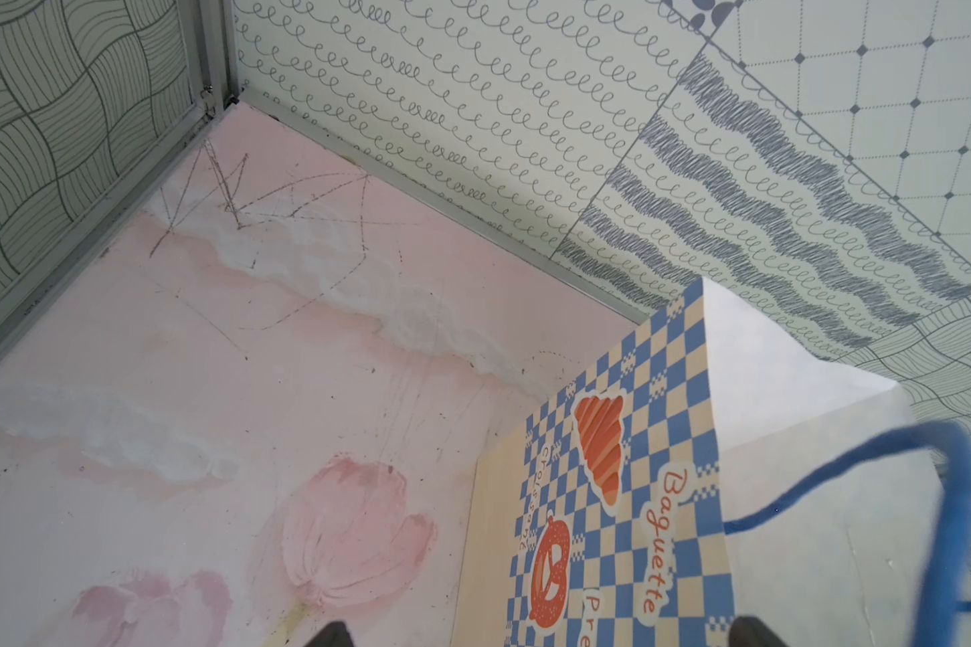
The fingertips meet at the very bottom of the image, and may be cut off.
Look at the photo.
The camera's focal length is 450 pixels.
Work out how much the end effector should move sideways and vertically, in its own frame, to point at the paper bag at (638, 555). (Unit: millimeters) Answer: right by 40 mm, down by 54 mm
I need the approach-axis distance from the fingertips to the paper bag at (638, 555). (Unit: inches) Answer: 3 in
